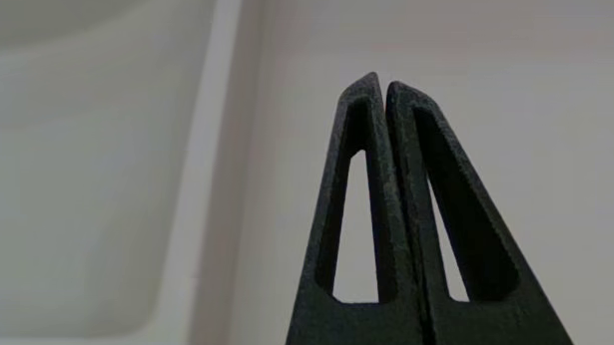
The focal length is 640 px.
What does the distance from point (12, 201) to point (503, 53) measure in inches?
13.05

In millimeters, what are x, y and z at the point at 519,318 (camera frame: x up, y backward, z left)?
(-18, -78, -26)

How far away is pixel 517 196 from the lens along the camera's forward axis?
0.342 meters

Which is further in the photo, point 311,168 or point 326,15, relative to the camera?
point 326,15

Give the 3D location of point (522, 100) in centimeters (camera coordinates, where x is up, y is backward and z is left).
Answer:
(4.4, -38.1, -13.2)

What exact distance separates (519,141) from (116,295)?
0.244 m

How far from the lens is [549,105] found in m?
0.378

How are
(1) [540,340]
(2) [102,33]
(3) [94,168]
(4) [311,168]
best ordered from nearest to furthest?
1. (1) [540,340]
2. (4) [311,168]
3. (3) [94,168]
4. (2) [102,33]

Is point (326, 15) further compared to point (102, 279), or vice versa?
point (326, 15)

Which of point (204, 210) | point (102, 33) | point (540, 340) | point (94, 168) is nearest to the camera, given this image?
point (540, 340)

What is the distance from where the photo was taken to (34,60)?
49.2 cm

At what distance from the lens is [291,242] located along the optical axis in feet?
1.102

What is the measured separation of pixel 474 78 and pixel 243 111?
14.7 centimetres

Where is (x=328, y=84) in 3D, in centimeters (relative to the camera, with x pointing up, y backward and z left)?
(5.5, -39.7, -1.4)

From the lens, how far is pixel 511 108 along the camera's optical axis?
0.378 meters

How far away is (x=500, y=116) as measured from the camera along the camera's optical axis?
1.229 feet

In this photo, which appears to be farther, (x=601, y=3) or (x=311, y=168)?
(x=601, y=3)

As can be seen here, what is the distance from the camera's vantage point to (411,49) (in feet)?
1.347

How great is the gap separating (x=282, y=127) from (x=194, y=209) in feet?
0.345

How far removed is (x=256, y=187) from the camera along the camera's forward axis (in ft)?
1.172

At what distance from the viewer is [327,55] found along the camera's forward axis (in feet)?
1.354

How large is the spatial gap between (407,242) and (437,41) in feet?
1.131

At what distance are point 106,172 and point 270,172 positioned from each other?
0.118 meters
